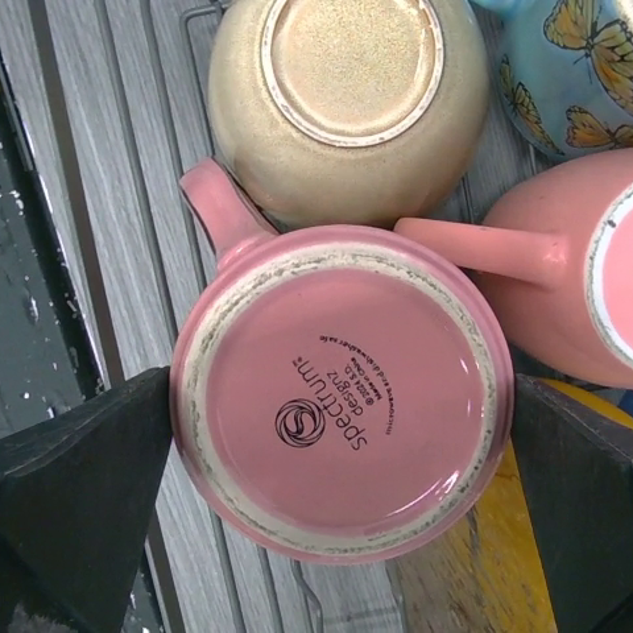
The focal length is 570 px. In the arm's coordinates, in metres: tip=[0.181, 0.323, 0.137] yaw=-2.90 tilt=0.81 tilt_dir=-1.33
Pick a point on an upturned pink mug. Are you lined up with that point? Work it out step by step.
Upturned pink mug: pixel (339, 396)
Going straight down, the gripper lands at: (338, 382)
Offset right in the picture ≈ 0.000 m
Offset up in the picture ≈ 0.000 m
Picture right, in the arm's axes = (cos(yaw), sin(yaw)) = (cos(-2.90), sin(-2.90)) = (-0.971, -0.239)
Picture up, in the arm's axes = (-sin(yaw), cos(yaw)) = (0.239, -0.971)
Move = offset right × picture right + offset up × picture up = 0.000 × (-0.971, -0.239) + 0.000 × (0.239, -0.971) = (0.000, 0.000) m
Target = tip + move = (0.181, 0.323) + (0.000, 0.000) = (0.181, 0.323) m
Distance to move = √(0.000² + 0.000²) = 0.000 m
Lined up (within 0.02 m)? 0.000 < 0.02, so yes
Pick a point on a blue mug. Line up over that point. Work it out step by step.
Blue mug: pixel (632, 79)
Going straight down, the gripper lands at: (338, 382)
Offset right in the picture ≈ 0.077 m
Offset up in the picture ≈ 0.080 m
Picture right, in the arm's axes = (cos(yaw), sin(yaw)) = (cos(-2.90), sin(-2.90)) = (-0.971, -0.239)
Picture up, in the arm's axes = (-sin(yaw), cos(yaw)) = (0.239, -0.971)
Move = offset right × picture right + offset up × picture up = 0.077 × (-0.971, -0.239) + 0.080 × (0.239, -0.971) = (-0.056, -0.096) m
Target = tip + move = (0.181, 0.323) + (-0.056, -0.096) = (0.125, 0.227) m
Distance to move = √((-0.056)² + (-0.096)²) = 0.111 m
Already lined up (within 0.02 m)? 0.111 ≥ 0.02, so no
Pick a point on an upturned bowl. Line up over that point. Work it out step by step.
Upturned bowl: pixel (348, 99)
Going straight down, the gripper lands at: (338, 382)
Offset right in the picture ≈ 0.002 m
Offset up in the picture ≈ 0.085 m
Picture right, in the arm's axes = (cos(yaw), sin(yaw)) = (cos(-2.90), sin(-2.90)) = (-0.971, -0.239)
Picture up, in the arm's axes = (-sin(yaw), cos(yaw)) = (0.239, -0.971)
Move = offset right × picture right + offset up × picture up = 0.002 × (-0.971, -0.239) + 0.085 × (0.239, -0.971) = (0.018, -0.083) m
Target = tip + move = (0.181, 0.323) + (0.018, -0.083) = (0.199, 0.240) m
Distance to move = √(0.018² + (-0.083)²) = 0.085 m
Already lined up (within 0.02 m)? 0.085 ≥ 0.02, so no
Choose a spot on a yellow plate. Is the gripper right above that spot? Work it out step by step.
Yellow plate: pixel (474, 566)
Going straight down, the gripper lands at: (338, 382)
Offset right in the picture ≈ 0.047 m
Offset up in the picture ≈ -0.076 m
Picture right, in the arm's axes = (cos(yaw), sin(yaw)) = (cos(-2.90), sin(-2.90)) = (-0.971, -0.239)
Picture up, in the arm's axes = (-sin(yaw), cos(yaw)) = (0.239, -0.971)
Move = offset right × picture right + offset up × picture up = 0.047 × (-0.971, -0.239) + (-0.076) × (0.239, -0.971) = (-0.064, 0.063) m
Target = tip + move = (0.181, 0.323) + (-0.064, 0.063) = (0.117, 0.386) m
Distance to move = √((-0.064)² + 0.063²) = 0.090 m
Lined up (within 0.02 m)? 0.090 ≥ 0.02, so no
